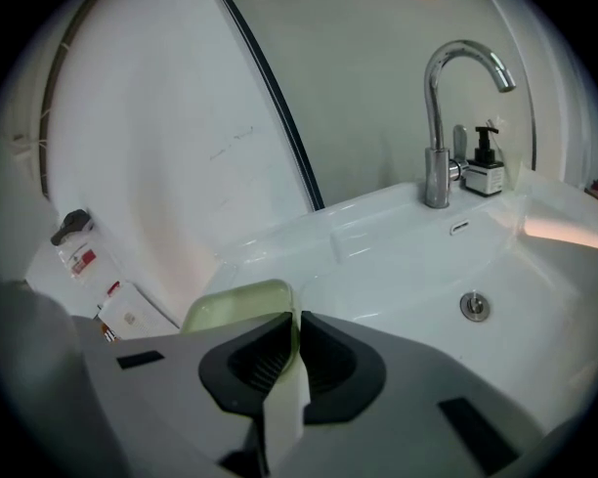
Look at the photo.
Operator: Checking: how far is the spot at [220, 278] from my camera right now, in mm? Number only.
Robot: 306
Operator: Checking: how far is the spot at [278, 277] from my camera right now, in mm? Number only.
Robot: 265
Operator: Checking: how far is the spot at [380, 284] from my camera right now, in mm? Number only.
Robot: 194
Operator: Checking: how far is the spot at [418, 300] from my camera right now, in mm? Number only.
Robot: 163
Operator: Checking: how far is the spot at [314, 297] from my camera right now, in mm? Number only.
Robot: 209
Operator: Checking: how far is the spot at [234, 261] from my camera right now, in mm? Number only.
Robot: 338
